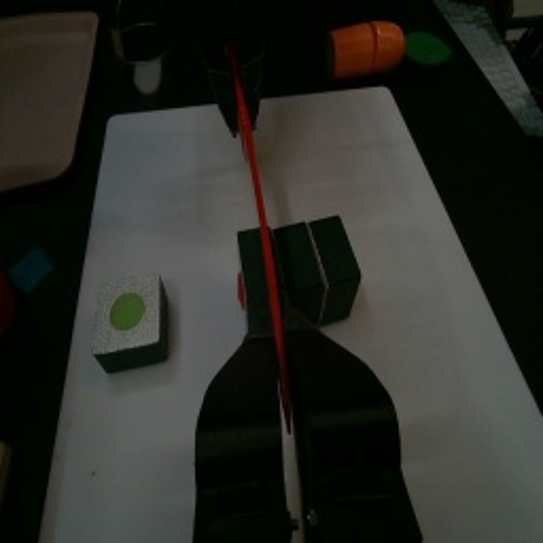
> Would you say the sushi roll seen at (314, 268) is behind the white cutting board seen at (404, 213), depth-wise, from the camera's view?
No.
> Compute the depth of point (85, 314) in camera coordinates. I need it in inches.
8 in.
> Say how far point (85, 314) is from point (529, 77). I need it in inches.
22 in.
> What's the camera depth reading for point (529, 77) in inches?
17 in.
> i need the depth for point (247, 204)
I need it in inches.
9 in.
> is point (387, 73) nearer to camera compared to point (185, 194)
No.
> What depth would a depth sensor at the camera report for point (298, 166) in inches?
10 in.
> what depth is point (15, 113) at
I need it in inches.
11 in.
